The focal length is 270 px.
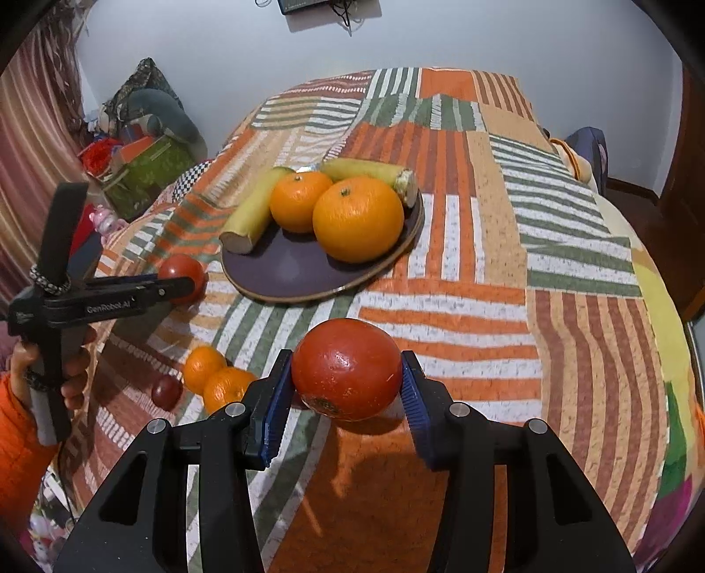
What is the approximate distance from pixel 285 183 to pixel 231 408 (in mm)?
203

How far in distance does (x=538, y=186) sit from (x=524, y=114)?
0.282 m

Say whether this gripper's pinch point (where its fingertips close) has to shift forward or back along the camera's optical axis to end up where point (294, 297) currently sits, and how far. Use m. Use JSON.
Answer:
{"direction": "forward", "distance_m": 0.060}

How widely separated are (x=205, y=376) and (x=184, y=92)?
1670 millimetres

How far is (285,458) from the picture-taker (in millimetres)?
126

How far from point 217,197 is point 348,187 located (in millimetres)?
246

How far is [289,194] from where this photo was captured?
8.66 inches

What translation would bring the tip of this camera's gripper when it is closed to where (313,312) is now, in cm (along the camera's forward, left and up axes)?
(5.7, 2.2, 2.3)

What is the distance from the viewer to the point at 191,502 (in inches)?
4.14

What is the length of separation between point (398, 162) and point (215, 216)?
0.246 metres

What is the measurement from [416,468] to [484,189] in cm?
24.6

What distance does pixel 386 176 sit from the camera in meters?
0.205

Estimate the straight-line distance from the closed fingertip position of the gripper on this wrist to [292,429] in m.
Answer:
0.052

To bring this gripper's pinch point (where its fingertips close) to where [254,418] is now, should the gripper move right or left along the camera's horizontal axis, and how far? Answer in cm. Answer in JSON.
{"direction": "left", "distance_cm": 2.8}

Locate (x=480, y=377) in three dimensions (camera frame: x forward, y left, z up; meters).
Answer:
(0.129, -0.074, -0.047)

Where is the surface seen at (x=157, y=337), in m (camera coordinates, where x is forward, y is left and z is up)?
(0.209, 0.176, -0.043)

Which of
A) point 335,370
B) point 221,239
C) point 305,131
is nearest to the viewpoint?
point 335,370

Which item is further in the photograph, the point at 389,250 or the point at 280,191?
the point at 280,191

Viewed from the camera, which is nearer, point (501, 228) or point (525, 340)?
point (525, 340)

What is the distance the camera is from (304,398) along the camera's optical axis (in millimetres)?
101

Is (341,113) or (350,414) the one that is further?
(341,113)

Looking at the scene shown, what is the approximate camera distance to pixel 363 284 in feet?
0.630

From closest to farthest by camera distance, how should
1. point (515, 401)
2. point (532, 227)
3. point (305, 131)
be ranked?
point (515, 401), point (532, 227), point (305, 131)

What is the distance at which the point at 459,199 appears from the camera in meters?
0.225

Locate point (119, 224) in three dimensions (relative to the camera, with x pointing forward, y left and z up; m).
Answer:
(0.706, 0.808, 0.243)

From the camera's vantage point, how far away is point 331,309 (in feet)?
0.600

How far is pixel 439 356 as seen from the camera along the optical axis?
0.145 meters
